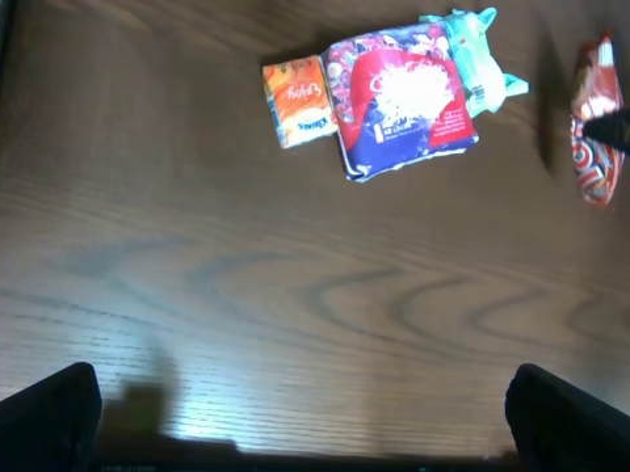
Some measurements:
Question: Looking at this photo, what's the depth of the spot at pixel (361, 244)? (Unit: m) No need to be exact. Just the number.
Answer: 0.44

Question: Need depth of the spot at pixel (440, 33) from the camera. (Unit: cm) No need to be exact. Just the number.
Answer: 40

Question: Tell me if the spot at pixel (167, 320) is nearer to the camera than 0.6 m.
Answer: Yep.

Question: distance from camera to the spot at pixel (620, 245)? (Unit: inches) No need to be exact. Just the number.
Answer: 21

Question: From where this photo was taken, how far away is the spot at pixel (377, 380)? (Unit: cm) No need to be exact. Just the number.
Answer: 45

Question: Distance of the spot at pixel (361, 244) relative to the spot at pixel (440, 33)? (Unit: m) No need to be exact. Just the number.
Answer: 0.22

